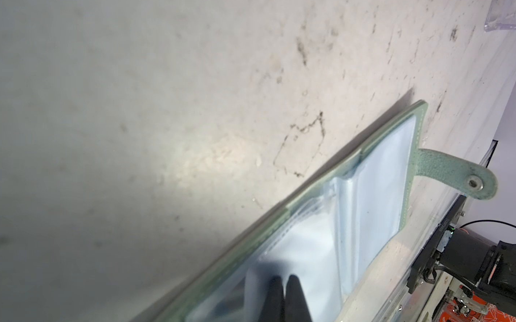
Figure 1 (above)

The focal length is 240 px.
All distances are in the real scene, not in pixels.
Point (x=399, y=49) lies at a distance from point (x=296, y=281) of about 9 centimetres.
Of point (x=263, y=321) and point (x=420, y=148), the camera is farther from point (x=420, y=148).
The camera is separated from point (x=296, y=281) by 9 centimetres.
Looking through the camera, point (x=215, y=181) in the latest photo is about 6 centimetres away.
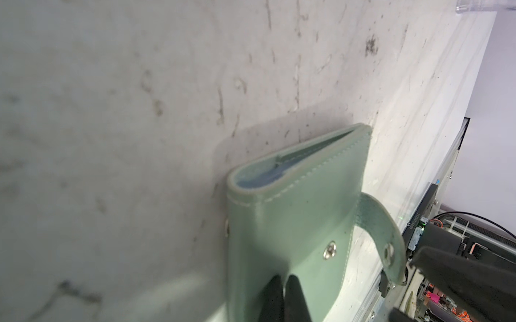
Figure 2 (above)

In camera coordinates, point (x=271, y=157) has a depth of 7 centimetres.
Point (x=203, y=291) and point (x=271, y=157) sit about 4 centimetres from each other.
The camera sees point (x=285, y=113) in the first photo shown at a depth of 7 centimetres.
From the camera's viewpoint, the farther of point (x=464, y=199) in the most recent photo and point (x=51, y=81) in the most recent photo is point (x=464, y=199) in the most recent photo.
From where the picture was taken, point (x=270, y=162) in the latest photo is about 7 centimetres away.
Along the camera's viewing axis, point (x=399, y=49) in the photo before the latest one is 9 centimetres out.
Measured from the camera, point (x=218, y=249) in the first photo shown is 7 centimetres away.
